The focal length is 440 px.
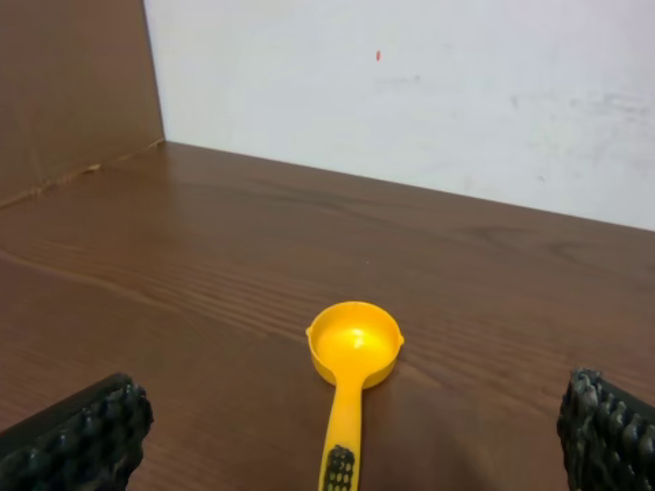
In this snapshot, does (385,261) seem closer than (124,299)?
No

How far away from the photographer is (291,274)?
421 mm

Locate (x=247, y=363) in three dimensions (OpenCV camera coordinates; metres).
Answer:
(-0.057, 0.085, 0.324)

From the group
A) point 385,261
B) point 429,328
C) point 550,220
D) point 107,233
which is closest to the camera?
point 429,328

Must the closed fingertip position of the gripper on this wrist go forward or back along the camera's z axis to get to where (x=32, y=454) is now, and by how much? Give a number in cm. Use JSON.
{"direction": "back", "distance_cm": 2.5}

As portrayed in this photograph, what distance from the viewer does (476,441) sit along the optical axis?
26.9 centimetres

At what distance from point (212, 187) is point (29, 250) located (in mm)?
211

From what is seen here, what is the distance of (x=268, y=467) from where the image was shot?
256 mm

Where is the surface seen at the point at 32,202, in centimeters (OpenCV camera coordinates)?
(-34.0, -5.0, 53.1)

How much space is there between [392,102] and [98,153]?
0.41 meters

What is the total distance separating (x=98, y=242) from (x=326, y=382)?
29.3 centimetres

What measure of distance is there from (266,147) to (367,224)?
24.7 centimetres

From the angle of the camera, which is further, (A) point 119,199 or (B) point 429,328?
(A) point 119,199

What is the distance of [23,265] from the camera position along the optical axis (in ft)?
1.39

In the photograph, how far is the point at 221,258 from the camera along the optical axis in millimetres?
443

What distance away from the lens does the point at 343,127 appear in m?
0.62

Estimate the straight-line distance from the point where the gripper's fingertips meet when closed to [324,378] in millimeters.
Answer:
226

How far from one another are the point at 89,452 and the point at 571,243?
1.692 ft

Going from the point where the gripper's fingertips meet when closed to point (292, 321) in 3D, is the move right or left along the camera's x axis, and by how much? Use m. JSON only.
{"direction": "left", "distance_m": 0.033}

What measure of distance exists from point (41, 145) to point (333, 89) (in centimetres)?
36.4

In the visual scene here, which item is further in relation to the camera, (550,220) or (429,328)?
(550,220)

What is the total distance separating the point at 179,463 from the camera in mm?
257

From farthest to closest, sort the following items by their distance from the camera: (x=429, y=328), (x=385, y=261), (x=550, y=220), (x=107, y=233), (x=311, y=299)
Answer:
(x=550, y=220) → (x=107, y=233) → (x=385, y=261) → (x=311, y=299) → (x=429, y=328)

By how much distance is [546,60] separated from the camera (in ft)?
1.59

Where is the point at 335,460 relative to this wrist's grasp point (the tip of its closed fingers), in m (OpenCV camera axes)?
(-0.001, 0.083, 0.145)

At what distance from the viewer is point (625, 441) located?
7.4cm

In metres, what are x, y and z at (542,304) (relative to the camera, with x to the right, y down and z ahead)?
(0.195, 0.054, 0.389)
